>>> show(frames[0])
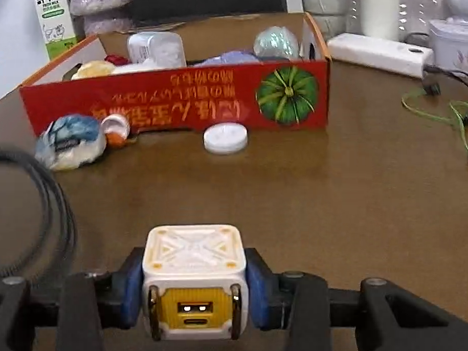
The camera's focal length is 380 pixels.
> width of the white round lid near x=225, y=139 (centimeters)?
4.1 cm
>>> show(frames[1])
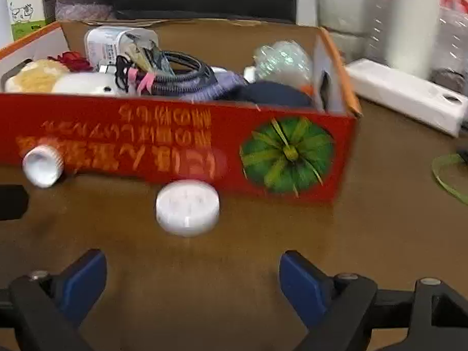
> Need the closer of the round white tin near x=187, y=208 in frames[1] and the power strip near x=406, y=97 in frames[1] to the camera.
the round white tin
